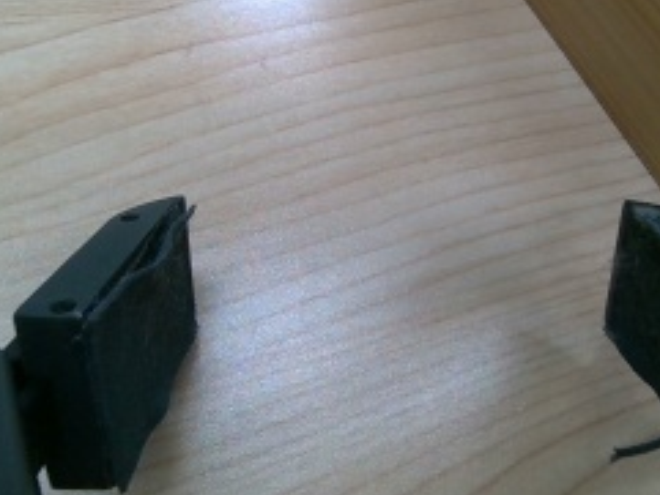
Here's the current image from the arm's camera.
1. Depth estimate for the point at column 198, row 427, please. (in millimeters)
approximately 96 millimeters
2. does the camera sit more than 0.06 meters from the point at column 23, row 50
yes
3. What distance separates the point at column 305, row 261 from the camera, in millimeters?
approximately 112 millimeters
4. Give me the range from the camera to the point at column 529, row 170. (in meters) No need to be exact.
approximately 0.13 meters
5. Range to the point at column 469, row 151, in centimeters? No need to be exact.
approximately 13 centimeters
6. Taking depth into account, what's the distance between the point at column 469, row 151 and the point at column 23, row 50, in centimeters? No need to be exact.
approximately 10 centimeters
